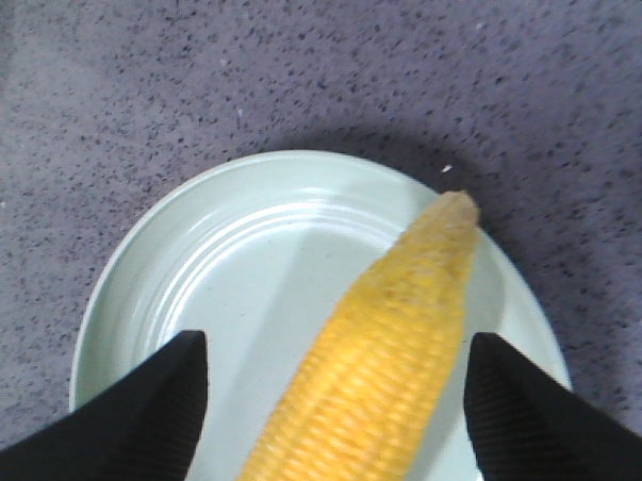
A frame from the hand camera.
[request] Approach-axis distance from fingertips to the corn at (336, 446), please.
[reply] Roughly 19 millimetres
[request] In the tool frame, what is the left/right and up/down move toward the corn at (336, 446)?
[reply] Left 1 millimetre, down 38 millimetres
